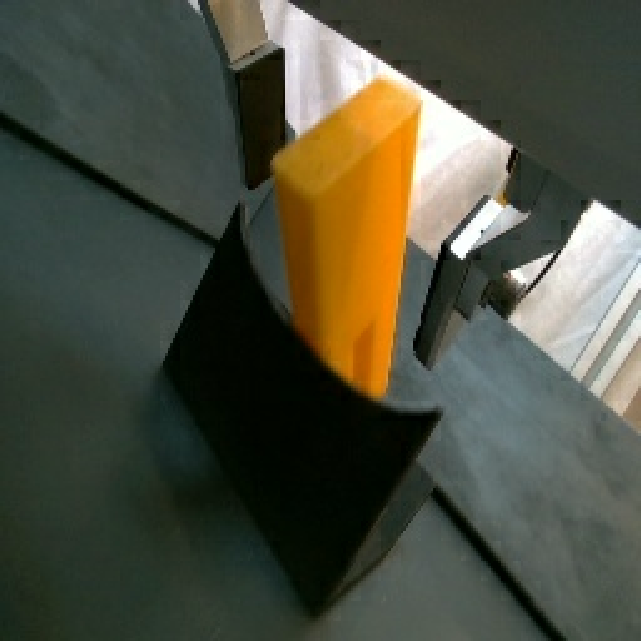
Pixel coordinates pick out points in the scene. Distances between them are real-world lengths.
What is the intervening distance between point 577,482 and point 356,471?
310 mm

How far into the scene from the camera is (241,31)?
5.24 inches

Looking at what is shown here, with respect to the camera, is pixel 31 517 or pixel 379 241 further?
pixel 379 241

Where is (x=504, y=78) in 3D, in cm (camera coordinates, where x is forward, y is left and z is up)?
(6.4, -3.2, 3.0)

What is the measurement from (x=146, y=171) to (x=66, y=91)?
0.265ft

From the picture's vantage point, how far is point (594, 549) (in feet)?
1.049

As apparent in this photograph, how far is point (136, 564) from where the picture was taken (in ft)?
0.366

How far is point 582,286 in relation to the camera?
1.661 feet

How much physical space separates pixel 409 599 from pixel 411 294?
0.309m

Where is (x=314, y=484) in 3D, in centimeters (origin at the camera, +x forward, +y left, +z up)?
(15.2, 0.0, -4.7)

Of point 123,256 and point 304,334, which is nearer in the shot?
point 304,334

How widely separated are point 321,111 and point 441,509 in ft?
1.983

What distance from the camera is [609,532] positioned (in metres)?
0.328

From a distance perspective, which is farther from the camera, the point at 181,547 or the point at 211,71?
the point at 211,71

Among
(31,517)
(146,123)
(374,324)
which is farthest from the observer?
(146,123)

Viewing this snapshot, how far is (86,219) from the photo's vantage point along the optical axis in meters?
0.271

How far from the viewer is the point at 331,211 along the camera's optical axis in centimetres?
12.1

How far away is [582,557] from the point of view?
31.6 cm

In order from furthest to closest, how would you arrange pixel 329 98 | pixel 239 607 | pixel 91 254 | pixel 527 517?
pixel 329 98, pixel 527 517, pixel 91 254, pixel 239 607

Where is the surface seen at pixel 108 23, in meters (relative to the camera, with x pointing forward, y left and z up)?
(0.357, 0.188, 0.207)

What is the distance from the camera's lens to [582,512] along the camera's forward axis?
0.336 m

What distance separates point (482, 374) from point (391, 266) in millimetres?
282

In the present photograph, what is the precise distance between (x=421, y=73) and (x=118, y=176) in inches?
13.86
